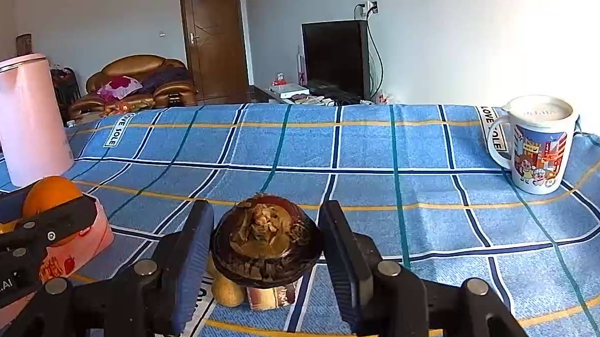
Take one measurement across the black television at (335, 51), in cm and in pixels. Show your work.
Real span ~ 42.0 cm
Edges: (334, 21), (338, 89)
Span in pixels = sqrt((338 - 334)**2 + (89 - 21)**2) = 68 px
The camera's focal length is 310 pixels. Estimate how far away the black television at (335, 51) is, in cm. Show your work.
Distance = focal length * real span / span in pixels = 310 * 42.0 / 68 = 191.5 cm
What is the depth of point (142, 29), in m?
3.952
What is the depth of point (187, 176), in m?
0.414
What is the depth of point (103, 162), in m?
0.480
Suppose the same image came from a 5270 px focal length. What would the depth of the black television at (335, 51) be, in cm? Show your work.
Distance = focal length * real span / span in pixels = 5270 * 42.0 / 68 = 3255.0 cm
